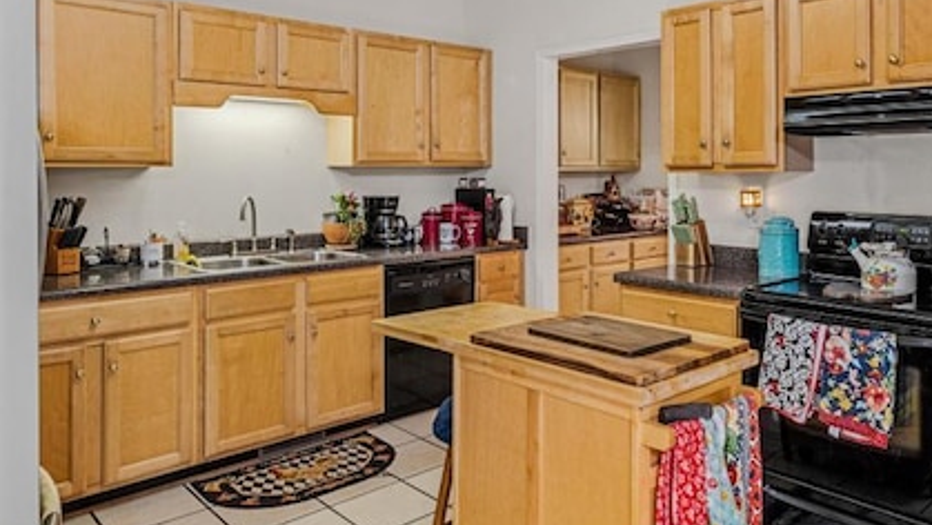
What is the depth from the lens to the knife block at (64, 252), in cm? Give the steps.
Opposite edges: (64, 229), (64, 275)
Real size across the line of sight ≈ 20.5 cm
Size in the image = 275 − 229 = 46 px
Focal length ≈ 710 px
Depth = focal length × real size / size in the image = 710 × 20.5 / 46 = 316.4 cm
